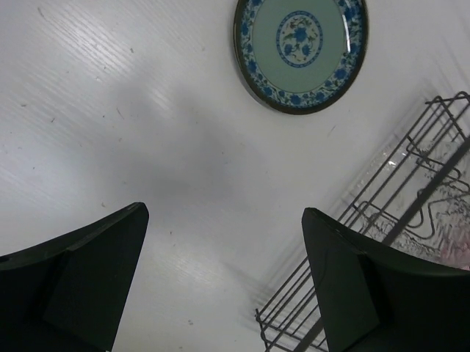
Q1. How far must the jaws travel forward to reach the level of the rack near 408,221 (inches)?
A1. 2.3 inches

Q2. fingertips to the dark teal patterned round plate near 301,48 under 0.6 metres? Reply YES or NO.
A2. YES

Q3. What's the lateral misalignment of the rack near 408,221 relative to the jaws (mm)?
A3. right: 168 millimetres

